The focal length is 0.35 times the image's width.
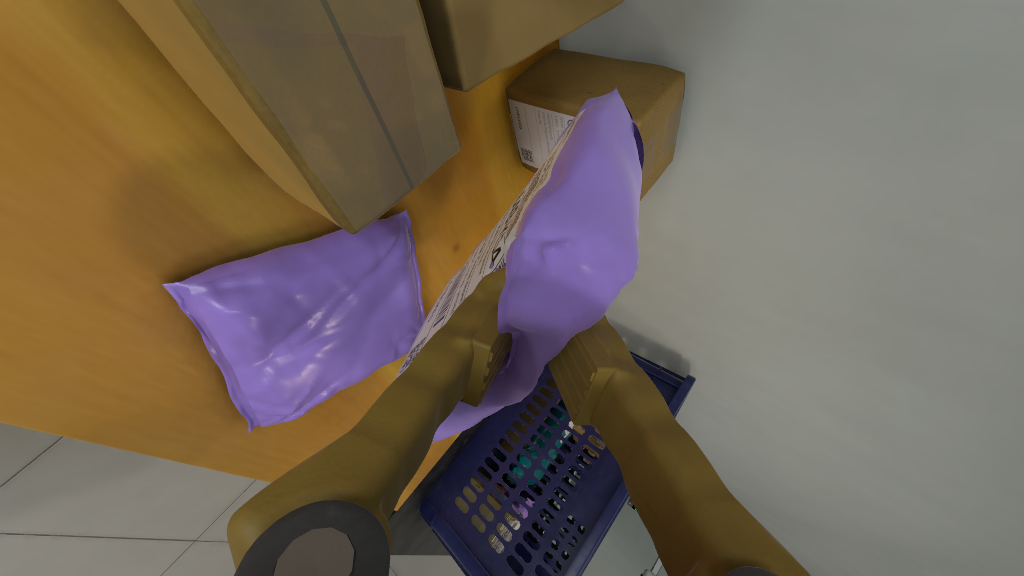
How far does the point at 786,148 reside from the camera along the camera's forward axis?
1.136 feet

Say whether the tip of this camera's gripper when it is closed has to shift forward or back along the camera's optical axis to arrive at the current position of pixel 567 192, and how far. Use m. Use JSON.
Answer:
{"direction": "back", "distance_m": 0.048}

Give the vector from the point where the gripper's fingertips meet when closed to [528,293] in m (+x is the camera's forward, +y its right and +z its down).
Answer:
(-0.046, -0.004, -0.006)

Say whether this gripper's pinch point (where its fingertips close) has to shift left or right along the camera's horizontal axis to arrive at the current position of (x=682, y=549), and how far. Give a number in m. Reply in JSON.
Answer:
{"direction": "right", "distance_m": 0.024}

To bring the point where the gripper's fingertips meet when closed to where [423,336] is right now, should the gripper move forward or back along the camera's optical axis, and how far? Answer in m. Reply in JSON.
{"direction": "forward", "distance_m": 0.054}

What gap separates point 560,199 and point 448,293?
0.427ft

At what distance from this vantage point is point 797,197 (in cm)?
37.1

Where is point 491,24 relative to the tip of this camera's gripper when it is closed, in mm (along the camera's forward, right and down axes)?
(76, -19, -153)

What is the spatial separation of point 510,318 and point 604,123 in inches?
2.91

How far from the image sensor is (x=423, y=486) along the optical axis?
26.06 inches

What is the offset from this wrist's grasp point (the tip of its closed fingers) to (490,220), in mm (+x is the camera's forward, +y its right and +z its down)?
(329, -34, -89)

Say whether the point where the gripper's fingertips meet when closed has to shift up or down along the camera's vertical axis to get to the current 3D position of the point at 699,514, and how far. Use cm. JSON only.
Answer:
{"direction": "down", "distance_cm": 3.4}

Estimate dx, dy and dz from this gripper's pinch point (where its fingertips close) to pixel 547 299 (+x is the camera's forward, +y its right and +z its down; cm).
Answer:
(-4.4, 0.1, -0.5)

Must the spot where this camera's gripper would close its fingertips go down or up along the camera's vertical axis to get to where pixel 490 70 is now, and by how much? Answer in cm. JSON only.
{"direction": "up", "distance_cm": 13.6}

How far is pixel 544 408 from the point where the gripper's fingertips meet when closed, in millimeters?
638

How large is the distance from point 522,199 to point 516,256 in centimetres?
9.7

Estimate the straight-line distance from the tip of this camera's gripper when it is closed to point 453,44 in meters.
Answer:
0.157

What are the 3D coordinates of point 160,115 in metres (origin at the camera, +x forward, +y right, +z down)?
(0.204, -0.188, -0.092)

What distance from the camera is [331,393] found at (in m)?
0.338

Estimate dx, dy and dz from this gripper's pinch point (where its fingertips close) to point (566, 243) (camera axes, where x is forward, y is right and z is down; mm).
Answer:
(-53, 4, -17)
